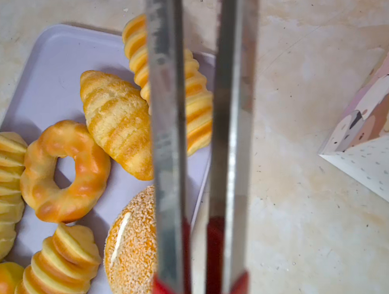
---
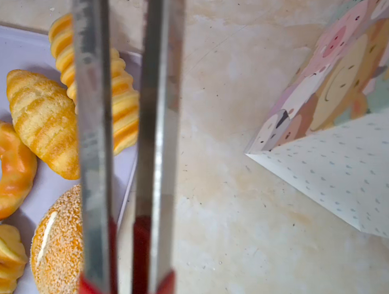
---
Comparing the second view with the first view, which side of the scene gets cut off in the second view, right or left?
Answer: left
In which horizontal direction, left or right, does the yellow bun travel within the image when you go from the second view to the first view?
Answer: right
